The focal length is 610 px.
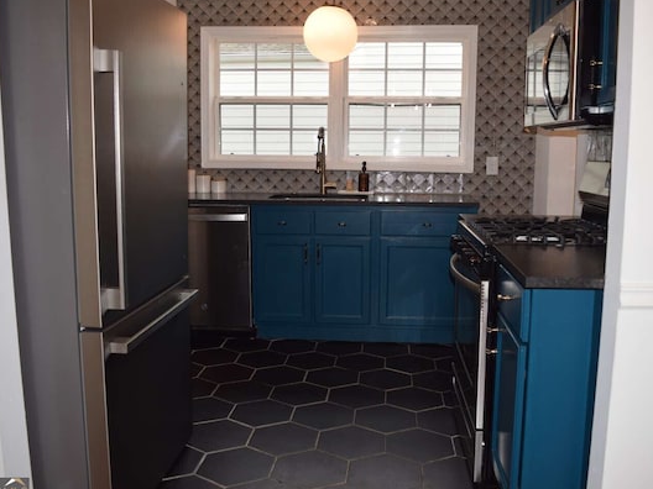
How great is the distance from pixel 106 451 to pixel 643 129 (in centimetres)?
165

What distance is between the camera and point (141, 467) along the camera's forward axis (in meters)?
2.03

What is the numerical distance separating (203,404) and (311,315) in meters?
1.11

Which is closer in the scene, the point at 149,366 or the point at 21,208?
the point at 21,208

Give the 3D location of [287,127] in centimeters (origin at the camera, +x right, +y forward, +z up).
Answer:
(-29, 456, 87)

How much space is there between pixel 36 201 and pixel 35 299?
0.26m

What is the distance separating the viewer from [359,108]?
4.46 metres

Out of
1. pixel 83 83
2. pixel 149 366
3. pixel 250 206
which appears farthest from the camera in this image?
pixel 250 206

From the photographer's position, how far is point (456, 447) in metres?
2.56

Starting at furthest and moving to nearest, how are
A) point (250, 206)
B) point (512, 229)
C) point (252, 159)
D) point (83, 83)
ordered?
point (252, 159) → point (250, 206) → point (512, 229) → point (83, 83)

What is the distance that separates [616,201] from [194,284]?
297cm

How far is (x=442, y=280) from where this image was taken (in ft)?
12.5

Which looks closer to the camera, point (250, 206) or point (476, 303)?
point (476, 303)

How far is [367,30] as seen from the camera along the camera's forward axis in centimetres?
433

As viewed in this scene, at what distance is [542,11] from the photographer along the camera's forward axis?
271 cm

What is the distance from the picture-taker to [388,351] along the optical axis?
149 inches

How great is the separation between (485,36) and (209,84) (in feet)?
6.62

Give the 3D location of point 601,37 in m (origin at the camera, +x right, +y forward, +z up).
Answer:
(0.93, 2.03, 0.70)

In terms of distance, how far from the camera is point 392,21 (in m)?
4.32

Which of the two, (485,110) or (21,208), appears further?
(485,110)

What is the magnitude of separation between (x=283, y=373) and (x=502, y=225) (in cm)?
149

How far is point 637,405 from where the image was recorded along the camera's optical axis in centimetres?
152

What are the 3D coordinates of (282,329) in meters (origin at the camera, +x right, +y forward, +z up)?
(-0.28, 3.98, -0.55)
